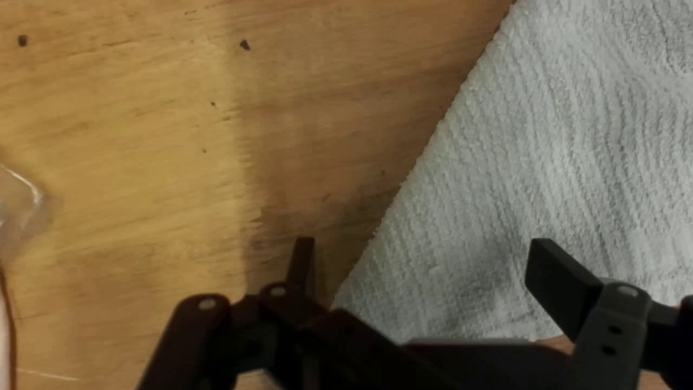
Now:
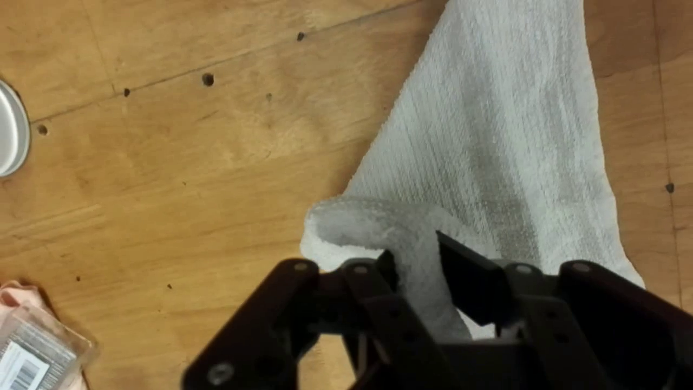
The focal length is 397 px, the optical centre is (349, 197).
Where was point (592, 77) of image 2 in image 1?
out of view
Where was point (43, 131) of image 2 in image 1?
out of view
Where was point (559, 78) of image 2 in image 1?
out of view
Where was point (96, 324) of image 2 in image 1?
[55, 154]
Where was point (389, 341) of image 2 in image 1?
on the gripper
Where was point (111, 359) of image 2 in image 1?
[80, 243]
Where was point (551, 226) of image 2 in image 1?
out of view
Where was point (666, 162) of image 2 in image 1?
out of view
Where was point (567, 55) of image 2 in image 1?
out of view
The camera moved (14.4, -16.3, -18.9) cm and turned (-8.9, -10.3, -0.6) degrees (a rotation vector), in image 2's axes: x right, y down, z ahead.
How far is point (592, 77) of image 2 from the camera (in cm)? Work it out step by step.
Same point in image 1: out of view, so can't triangulate
Depth by eye ~ 23.4 cm
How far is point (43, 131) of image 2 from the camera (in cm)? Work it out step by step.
Same point in image 1: out of view, so can't triangulate
Depth by eye ~ 33.0 cm
